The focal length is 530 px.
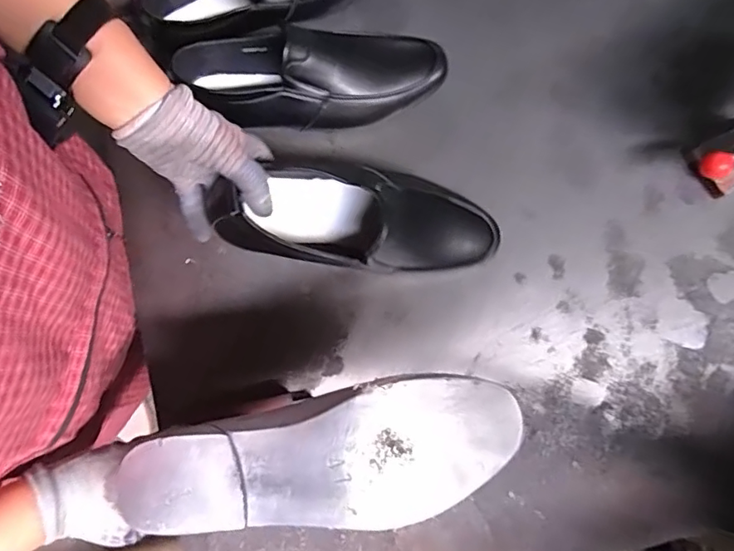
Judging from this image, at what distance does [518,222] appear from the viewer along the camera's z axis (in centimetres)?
62.3

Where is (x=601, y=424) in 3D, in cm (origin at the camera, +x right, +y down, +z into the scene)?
(23.1, 15.0, 59.3)

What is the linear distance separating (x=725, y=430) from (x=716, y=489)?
59 mm

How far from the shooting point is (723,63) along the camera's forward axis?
67.4cm

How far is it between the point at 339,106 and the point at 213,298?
9.82 inches

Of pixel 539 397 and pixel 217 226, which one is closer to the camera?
pixel 217 226

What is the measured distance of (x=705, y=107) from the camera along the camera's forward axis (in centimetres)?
68.0

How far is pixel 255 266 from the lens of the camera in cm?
57.5

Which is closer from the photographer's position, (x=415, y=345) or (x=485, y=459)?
(x=485, y=459)

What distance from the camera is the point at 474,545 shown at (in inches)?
21.86

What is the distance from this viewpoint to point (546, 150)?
63.9cm

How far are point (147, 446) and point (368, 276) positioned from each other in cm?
29.5

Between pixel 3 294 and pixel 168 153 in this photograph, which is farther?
pixel 168 153

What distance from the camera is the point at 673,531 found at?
0.587m

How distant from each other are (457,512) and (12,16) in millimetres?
572

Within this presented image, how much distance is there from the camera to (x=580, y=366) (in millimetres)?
599

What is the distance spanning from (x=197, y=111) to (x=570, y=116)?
440 millimetres

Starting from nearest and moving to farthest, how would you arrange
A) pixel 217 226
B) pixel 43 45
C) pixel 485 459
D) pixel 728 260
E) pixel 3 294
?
1. pixel 3 294
2. pixel 43 45
3. pixel 485 459
4. pixel 217 226
5. pixel 728 260

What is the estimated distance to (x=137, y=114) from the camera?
0.361 m

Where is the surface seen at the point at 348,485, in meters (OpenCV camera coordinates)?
(-0.016, 0.144, 0.375)

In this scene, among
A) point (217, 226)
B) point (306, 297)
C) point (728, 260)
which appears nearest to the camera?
point (217, 226)

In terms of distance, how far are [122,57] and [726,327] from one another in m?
0.640

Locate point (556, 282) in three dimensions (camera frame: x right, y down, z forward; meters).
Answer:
(0.197, 0.006, 0.613)
